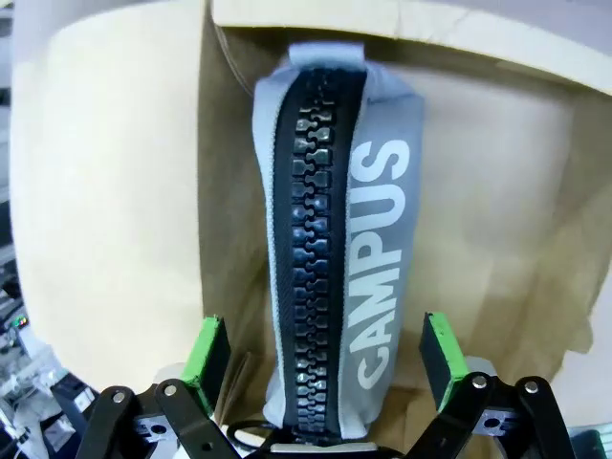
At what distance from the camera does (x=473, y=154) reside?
0.595ft

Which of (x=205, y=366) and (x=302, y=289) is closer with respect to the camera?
(x=205, y=366)

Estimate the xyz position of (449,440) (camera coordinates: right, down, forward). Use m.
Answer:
(0.037, 0.053, 0.074)

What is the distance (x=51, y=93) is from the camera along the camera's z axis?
0.14 m

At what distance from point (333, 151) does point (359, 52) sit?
0.136 ft

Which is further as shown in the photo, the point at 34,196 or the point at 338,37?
the point at 34,196

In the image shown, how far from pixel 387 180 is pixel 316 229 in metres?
0.06

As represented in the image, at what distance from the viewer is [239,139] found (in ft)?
0.54

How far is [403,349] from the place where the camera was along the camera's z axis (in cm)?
23.7

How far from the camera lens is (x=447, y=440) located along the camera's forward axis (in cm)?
7.5

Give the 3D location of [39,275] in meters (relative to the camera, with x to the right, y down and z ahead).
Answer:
(-0.200, 0.029, 0.206)

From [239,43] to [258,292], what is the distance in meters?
0.16

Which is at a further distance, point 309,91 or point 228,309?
point 228,309

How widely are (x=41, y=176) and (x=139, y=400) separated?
159mm

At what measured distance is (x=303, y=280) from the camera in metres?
0.13

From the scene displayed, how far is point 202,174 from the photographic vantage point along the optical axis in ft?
0.46

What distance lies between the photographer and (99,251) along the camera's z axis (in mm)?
168

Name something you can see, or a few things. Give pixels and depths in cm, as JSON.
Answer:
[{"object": "cardboard box", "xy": [478, 211], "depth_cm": 19.2}]
